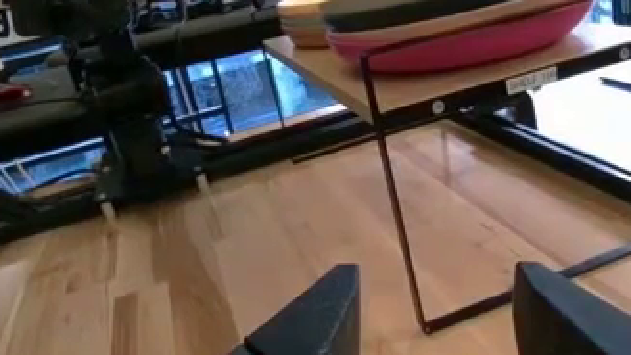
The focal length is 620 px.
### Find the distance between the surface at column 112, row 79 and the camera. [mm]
Roughly 700 millimeters.

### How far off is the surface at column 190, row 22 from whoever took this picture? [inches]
30.7 inches from the camera.

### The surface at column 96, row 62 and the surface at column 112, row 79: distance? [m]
That's roughly 0.023 meters.

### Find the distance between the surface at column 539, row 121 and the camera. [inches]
26.5 inches from the camera.

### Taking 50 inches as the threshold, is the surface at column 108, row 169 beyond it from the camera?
nope

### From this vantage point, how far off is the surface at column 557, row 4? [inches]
The surface at column 557, row 4 sits about 14.2 inches away.

